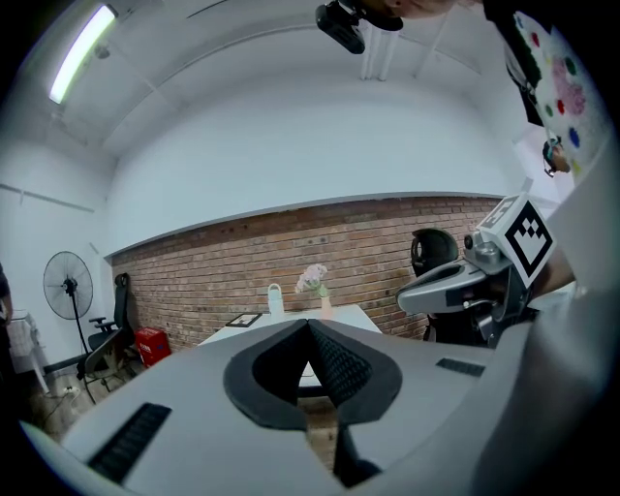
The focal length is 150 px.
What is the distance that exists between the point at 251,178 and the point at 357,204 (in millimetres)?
755

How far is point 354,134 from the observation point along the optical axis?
0.861 meters

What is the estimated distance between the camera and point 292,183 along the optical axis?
87.0cm

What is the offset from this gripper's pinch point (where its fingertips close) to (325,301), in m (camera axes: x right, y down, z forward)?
(0.080, 0.232, 0.625)

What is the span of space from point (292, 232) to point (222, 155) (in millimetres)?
833

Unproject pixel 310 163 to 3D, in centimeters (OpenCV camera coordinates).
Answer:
(1.5, -54.7, 86.9)

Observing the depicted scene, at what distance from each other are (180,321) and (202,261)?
2.110 feet

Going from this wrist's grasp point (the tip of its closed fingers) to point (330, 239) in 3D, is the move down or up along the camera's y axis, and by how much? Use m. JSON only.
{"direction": "up", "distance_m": 0.105}

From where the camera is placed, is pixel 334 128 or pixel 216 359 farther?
pixel 334 128

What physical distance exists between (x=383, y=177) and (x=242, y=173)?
947 millimetres

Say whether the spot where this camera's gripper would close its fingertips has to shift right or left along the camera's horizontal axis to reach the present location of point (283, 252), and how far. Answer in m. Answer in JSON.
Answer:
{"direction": "left", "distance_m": 0.177}

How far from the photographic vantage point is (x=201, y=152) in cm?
95.5

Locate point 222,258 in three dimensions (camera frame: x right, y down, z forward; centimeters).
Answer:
(-65.0, 8.2, 101.3)

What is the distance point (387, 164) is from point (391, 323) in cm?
110.8

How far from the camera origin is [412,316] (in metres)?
0.881

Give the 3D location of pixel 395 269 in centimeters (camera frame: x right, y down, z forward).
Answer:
(61.0, 15.6, 92.3)

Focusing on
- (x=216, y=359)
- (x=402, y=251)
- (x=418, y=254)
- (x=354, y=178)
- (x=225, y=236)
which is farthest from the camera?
(x=225, y=236)

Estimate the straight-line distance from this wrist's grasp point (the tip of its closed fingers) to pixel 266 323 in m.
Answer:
0.810

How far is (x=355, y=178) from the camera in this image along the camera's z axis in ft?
2.785

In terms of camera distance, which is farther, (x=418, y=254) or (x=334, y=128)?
(x=334, y=128)

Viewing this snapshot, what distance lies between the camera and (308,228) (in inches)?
38.89

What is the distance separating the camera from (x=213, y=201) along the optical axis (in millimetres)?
905

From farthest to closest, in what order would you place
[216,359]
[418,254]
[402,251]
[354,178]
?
[402,251], [354,178], [418,254], [216,359]

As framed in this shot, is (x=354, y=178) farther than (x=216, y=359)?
Yes

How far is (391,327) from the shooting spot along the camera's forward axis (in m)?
0.885

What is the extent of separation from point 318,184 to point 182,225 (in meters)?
1.050

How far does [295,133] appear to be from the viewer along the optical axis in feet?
2.917
